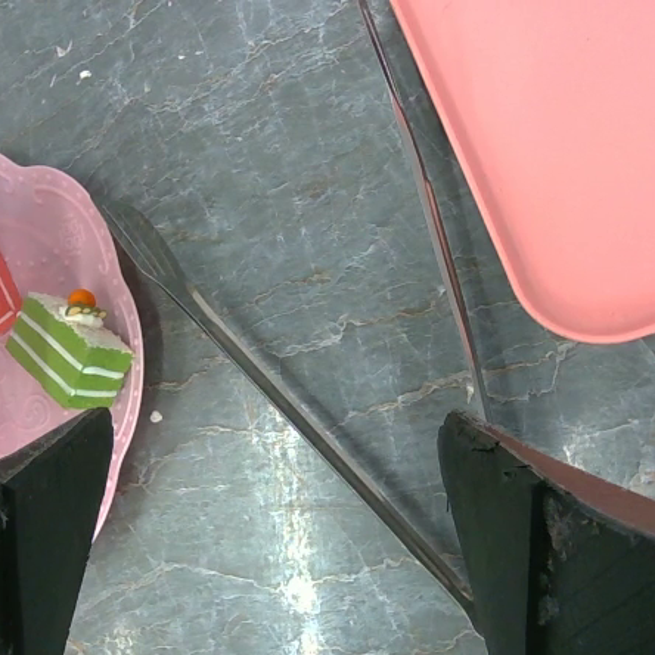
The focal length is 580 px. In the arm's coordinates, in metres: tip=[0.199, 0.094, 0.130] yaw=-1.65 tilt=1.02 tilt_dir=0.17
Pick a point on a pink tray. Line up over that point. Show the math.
Pink tray: at (596, 117)
Spot straight below the gripper: (374, 415)
Offset right in the image ≈ 0.096 m
Offset up in the image ≈ 0.121 m
Image right, in the arm's axes = (cos(yaw), sin(yaw)) = (cos(-1.65), sin(-1.65)) = (-0.079, -0.997)
Image up, in the arm's axes = (-sin(yaw), cos(yaw)) = (0.997, -0.079)
Move = offset right × image right + offset up × image up = 0.096 × (-0.079, -0.997) + 0.121 × (0.997, -0.079) = (0.113, -0.105) m
Target = tip + move = (0.199, 0.094) + (0.113, -0.105) = (0.312, -0.011) m
Length of the move = √(0.113² + (-0.105)²) = 0.154 m
Lined up already (within 0.02 m)? 0.154 ≥ 0.02, so no
